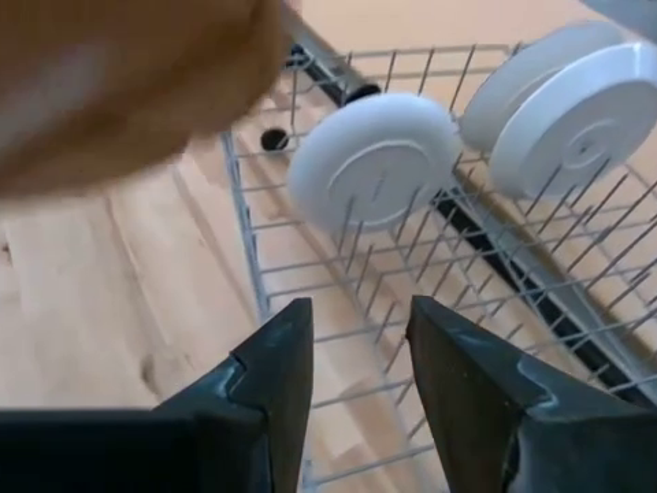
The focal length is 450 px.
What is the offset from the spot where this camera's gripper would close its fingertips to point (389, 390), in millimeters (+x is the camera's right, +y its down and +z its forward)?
(57, 140, 377)

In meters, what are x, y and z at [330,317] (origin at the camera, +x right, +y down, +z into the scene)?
(0.002, 0.084, 0.533)

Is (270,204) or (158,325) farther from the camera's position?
(270,204)

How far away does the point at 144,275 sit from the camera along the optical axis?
1.786ft

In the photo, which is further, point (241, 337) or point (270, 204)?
point (270, 204)

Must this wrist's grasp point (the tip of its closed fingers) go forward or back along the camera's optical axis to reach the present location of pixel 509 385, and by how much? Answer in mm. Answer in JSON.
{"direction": "back", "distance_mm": 44}

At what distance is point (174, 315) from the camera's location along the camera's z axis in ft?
1.70

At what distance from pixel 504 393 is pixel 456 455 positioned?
25 mm

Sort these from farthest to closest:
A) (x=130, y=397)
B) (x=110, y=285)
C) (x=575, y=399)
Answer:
(x=110, y=285) > (x=130, y=397) > (x=575, y=399)

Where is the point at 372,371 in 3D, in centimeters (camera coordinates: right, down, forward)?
(4.9, 14.0, 49.8)

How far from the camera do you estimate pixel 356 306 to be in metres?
0.54

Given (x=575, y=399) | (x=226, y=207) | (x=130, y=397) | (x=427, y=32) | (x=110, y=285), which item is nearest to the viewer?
(x=575, y=399)

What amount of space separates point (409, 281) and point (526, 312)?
15.0cm

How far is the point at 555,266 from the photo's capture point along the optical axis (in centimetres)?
60.7

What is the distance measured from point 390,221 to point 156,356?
0.31 metres

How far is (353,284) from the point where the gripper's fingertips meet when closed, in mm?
457

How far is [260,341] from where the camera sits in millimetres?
81

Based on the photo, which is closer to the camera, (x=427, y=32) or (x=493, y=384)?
(x=493, y=384)

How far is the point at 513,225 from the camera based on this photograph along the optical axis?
0.63 m

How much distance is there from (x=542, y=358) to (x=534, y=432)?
53.0 cm

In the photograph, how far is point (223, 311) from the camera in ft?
1.72

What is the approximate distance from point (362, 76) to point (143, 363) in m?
0.57

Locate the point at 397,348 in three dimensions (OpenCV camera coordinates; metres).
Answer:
(0.079, 0.117, 0.513)

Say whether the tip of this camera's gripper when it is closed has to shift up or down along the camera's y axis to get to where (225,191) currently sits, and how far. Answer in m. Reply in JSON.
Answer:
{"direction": "up", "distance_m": 0.098}

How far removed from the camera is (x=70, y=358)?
477mm

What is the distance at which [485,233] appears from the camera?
622 mm

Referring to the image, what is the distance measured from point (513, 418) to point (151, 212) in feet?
2.00
